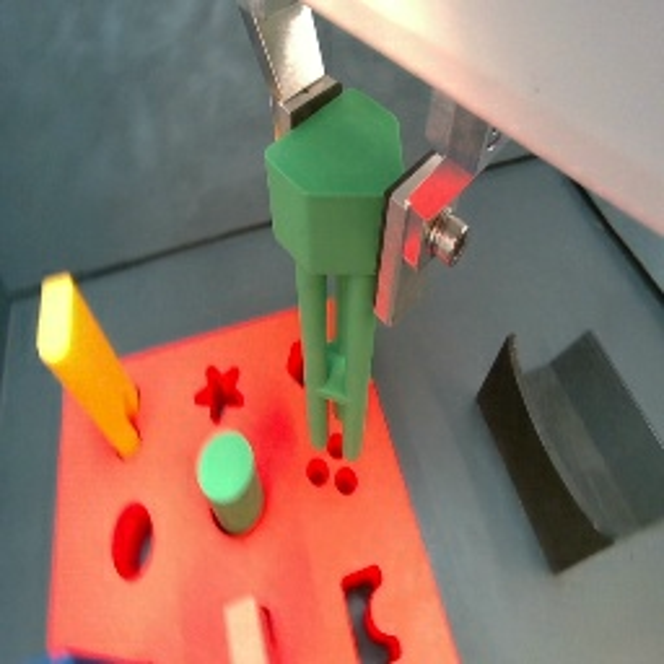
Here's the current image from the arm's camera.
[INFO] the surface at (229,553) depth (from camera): 0.260 metres
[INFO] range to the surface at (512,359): 0.304 metres
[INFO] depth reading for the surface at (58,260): 0.405 metres
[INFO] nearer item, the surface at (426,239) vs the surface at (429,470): The surface at (426,239)
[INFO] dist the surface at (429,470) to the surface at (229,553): 0.168 metres
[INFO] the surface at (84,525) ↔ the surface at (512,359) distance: 0.313 metres
